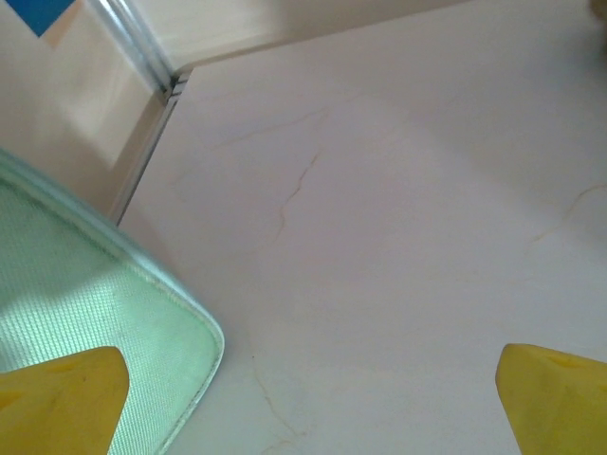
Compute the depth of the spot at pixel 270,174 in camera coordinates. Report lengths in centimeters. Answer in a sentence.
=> The spot at pixel 270,174 is at a depth of 35.3 cm.
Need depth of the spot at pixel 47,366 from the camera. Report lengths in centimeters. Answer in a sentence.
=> The spot at pixel 47,366 has a depth from the camera of 8.0 cm.
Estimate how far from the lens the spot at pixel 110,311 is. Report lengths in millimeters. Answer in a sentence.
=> The spot at pixel 110,311 lies at roughly 161 mm from the camera.
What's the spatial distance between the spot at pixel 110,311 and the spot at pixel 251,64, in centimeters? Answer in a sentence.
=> The actual distance between the spot at pixel 110,311 and the spot at pixel 251,64 is close to 41.6 cm.
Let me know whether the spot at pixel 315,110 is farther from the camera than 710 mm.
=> nope
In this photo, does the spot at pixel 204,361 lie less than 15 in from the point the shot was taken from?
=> yep
